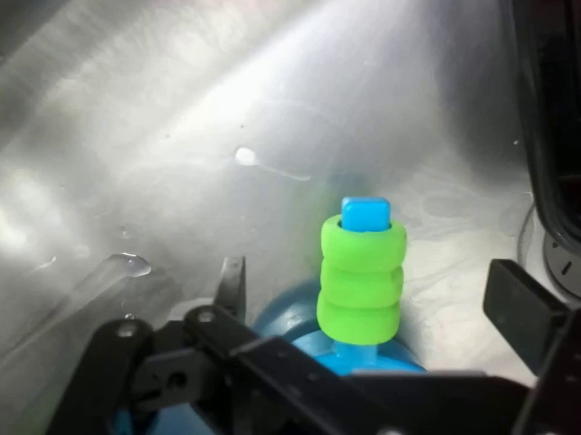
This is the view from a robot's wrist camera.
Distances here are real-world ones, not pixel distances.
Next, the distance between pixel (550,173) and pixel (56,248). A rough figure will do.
Around 24 centimetres.
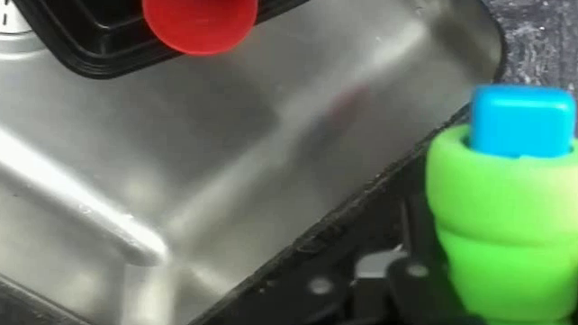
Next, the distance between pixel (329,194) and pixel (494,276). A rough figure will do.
Around 42 centimetres.
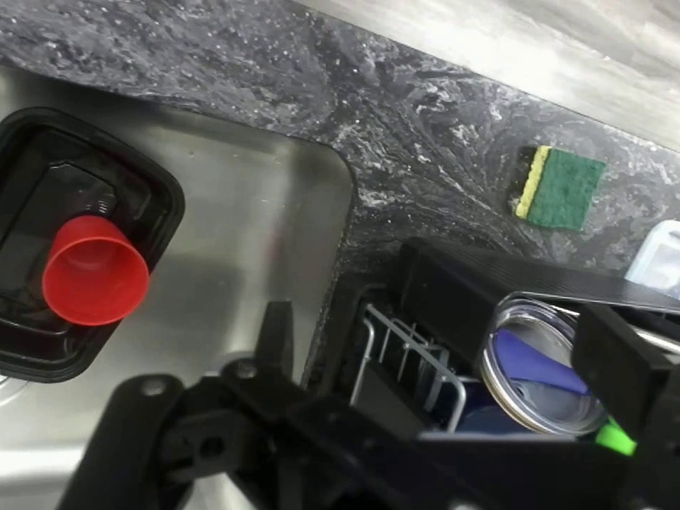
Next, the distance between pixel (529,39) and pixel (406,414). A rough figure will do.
Around 149 centimetres.
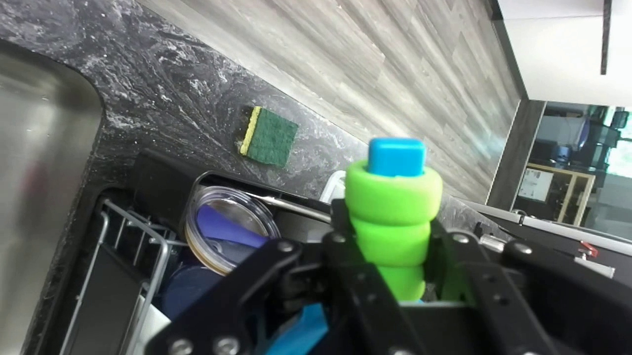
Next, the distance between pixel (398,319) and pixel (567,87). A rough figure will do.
Around 521 centimetres.
